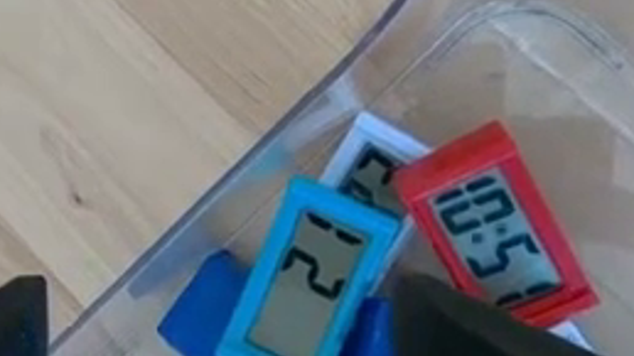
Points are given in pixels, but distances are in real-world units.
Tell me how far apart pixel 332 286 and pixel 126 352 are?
97mm

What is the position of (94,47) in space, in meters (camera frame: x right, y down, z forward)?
(-0.083, -0.049, 0.288)

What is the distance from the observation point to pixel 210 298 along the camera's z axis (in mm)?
272

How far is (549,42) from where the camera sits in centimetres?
26.7

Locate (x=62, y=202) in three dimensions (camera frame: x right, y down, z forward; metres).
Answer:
(-0.098, 0.010, 0.297)

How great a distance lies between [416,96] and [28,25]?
0.478 feet

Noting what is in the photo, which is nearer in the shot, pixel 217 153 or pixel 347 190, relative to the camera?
pixel 347 190

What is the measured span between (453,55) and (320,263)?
3.20 inches

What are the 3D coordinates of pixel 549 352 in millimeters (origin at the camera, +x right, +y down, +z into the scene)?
(23, 18, 86)

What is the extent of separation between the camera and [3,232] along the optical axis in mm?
302

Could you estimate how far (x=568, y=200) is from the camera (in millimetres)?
272

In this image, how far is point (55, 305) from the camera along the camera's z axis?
0.302 meters

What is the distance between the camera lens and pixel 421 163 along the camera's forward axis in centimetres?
24.9

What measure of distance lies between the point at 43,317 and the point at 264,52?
19.4 cm

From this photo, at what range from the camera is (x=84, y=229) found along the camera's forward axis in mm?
296

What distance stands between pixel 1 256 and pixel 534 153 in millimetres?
200

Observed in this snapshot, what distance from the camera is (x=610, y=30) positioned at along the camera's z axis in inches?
10.42

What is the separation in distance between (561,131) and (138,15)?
147mm

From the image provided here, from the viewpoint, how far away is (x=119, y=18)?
28.5 cm
